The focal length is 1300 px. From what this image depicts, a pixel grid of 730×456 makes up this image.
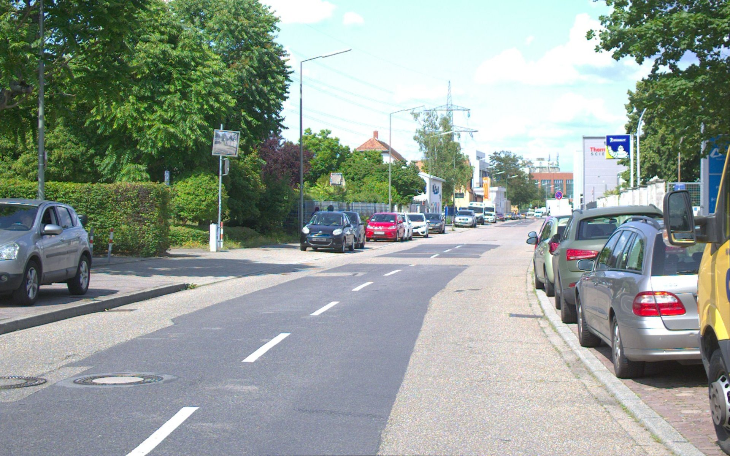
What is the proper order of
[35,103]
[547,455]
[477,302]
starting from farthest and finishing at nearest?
1. [35,103]
2. [477,302]
3. [547,455]

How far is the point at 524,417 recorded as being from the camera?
1016 centimetres

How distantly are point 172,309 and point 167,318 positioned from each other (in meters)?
1.70

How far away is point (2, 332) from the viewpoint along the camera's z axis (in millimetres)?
16163

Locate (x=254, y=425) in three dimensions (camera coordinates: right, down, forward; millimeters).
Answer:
(-782, 1450, 9431)

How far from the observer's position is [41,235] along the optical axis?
1929cm

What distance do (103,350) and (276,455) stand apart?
21.6 feet

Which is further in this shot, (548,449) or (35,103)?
(35,103)

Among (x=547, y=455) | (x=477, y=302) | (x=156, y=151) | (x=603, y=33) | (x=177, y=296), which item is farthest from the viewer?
(x=156, y=151)

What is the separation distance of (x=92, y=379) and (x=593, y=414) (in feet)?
14.9

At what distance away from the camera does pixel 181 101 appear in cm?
4759

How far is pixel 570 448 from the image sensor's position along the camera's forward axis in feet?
28.9

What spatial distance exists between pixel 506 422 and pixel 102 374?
4323 millimetres

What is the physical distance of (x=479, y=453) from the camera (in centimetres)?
850

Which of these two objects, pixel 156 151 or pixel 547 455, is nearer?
pixel 547 455

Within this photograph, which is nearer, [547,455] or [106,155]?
[547,455]

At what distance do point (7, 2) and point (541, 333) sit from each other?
1853 cm

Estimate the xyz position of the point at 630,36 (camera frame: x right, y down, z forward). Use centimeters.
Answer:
(575, -399, 2797)

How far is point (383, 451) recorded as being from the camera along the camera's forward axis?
28.2 feet

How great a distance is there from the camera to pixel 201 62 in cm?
4841

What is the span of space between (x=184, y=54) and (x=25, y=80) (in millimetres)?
20187

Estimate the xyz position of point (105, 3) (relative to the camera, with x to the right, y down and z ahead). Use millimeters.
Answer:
(-5599, -4757, 28366)

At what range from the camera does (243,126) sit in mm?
55399
